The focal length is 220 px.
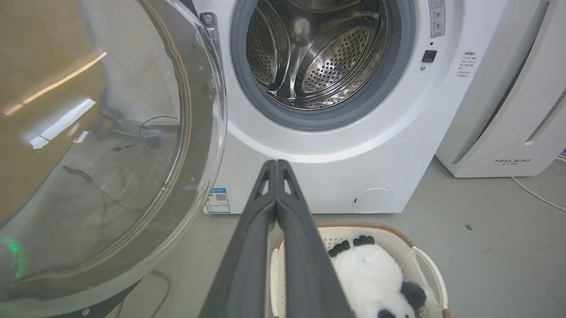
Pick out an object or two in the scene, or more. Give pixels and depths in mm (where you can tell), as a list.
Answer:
- panda plush (372,278): 411 mm
- washing machine door (110,132)
- cream basket (425,269): 401 mm

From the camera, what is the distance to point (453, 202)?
0.732 m

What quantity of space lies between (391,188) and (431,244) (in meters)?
0.213

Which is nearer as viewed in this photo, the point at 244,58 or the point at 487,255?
the point at 244,58

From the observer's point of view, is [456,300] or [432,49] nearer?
[432,49]

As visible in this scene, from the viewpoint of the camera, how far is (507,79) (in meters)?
0.598

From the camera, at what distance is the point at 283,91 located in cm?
83.1

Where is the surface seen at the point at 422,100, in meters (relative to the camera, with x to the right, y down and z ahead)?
(0.300, -0.112, 0.448)

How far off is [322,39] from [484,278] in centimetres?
82.5

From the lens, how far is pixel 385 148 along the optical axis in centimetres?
50.6

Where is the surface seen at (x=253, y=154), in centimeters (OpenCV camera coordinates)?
(-6.4, 0.3, 51.7)

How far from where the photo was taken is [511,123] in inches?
25.35

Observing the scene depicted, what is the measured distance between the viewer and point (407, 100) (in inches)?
17.99

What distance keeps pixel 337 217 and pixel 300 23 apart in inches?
24.84

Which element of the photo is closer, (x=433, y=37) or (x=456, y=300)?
(x=433, y=37)

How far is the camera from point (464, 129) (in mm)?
762

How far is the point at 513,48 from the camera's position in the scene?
0.560 metres

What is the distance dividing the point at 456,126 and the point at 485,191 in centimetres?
26.3
